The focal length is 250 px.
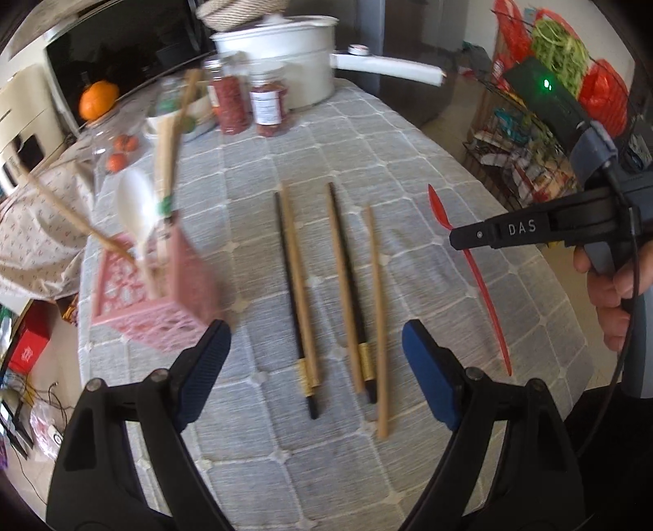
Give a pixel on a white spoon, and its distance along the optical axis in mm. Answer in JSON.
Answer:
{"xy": [136, 208], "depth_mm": 139}

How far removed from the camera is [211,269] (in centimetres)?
24.7

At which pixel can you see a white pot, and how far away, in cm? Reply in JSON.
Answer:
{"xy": [286, 58], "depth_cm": 30.7}

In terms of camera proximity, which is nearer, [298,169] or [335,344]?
[335,344]

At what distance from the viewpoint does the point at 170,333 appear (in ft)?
0.530

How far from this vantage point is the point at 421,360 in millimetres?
88

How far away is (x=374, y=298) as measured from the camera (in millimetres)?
220

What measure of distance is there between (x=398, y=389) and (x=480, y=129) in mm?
626

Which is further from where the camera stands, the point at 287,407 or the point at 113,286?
the point at 287,407

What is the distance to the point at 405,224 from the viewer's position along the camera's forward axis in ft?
0.870

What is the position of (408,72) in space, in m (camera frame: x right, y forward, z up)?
(0.166, 0.335, 0.328)

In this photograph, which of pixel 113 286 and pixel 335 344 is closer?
pixel 113 286

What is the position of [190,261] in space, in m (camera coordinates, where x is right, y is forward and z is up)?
(-0.092, 0.169, -0.003)

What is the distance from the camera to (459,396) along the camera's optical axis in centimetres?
6.1

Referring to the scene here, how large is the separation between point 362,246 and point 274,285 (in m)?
0.095

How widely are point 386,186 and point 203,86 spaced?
394 millimetres

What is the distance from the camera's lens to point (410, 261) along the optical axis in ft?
0.785

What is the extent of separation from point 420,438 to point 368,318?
0.118m

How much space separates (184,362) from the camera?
7.6cm
